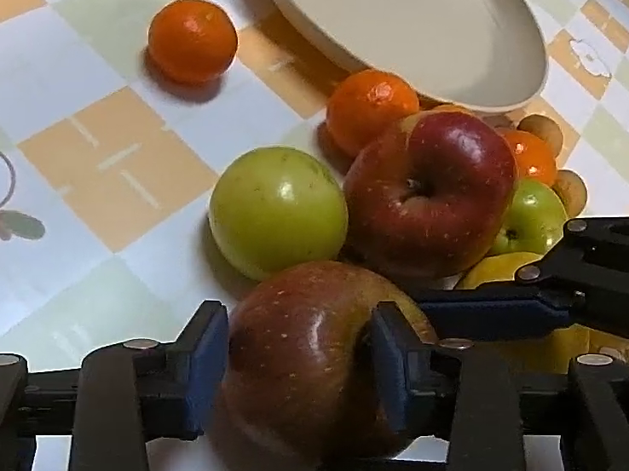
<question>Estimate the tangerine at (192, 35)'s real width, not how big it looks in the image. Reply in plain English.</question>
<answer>Around 36mm, I'd say.</answer>
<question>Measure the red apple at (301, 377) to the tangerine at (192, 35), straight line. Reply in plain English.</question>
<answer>approx 147mm</answer>
